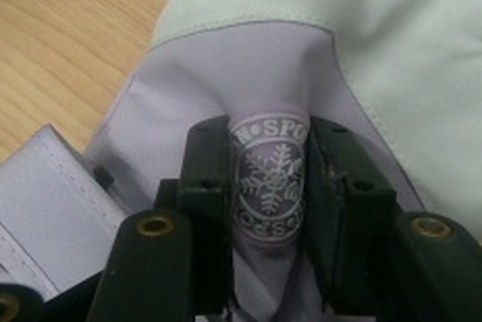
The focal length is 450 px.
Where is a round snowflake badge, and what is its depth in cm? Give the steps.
Location: (269, 136)
Opposite edges: (269, 115), (269, 239)
Span in pixels = 239 - 115 = 124 px
True span ~ 2.7 cm
Distance = focal length * true span / span in pixels = 450 * 2.7 / 124 = 9.8 cm
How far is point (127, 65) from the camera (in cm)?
18.9
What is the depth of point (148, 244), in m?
0.068
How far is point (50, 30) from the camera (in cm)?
20.2
